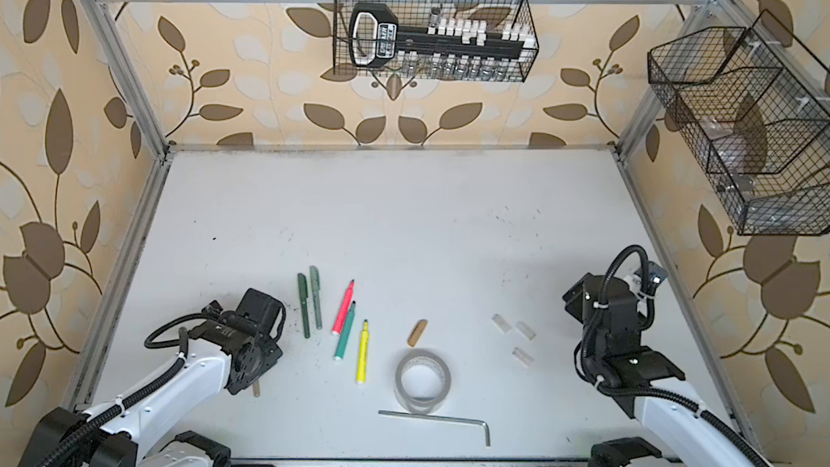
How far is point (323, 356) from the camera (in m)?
0.896
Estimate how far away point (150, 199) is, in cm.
118.9
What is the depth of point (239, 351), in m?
0.621
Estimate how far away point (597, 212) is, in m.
1.105
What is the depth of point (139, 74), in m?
1.105
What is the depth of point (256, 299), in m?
0.712
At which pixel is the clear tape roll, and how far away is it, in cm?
(423, 380), 86.3 cm
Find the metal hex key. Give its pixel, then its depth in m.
(439, 418), 0.825 m
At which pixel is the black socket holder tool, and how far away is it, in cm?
(376, 39), 85.2 cm
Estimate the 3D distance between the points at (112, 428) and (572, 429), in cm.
70.6
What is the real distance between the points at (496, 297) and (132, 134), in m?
0.894
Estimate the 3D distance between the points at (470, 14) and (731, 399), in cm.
86.5
